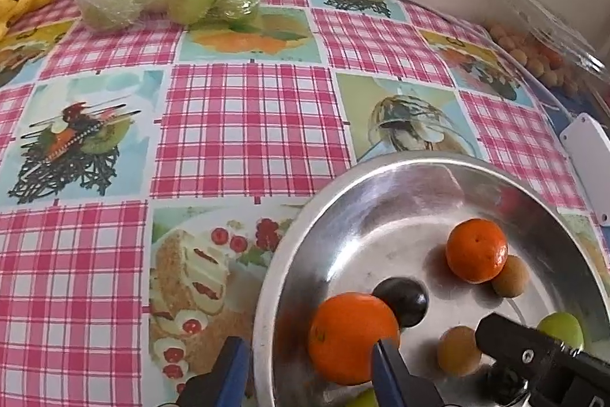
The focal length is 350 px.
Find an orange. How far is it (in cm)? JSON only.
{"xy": [346, 329], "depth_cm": 13.9}
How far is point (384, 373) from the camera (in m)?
0.099
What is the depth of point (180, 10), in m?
0.237
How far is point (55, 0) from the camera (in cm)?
26.9
